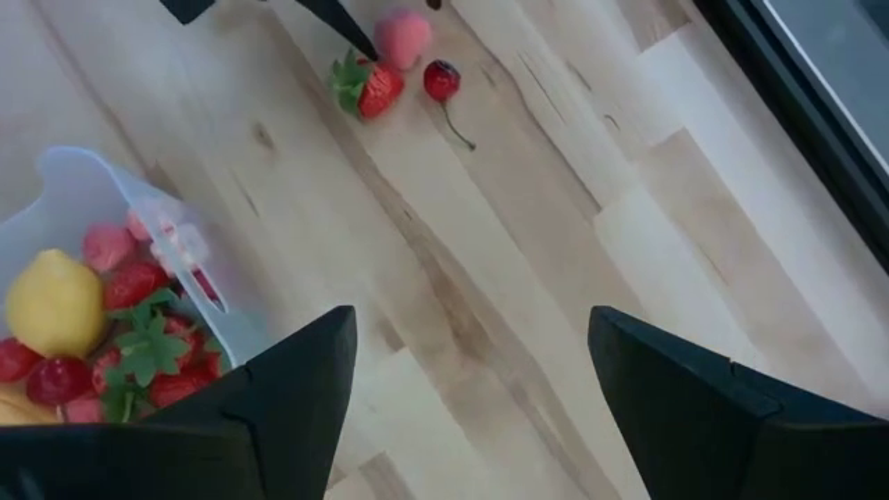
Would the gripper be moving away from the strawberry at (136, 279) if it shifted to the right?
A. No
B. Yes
B
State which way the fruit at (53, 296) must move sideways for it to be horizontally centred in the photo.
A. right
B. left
A
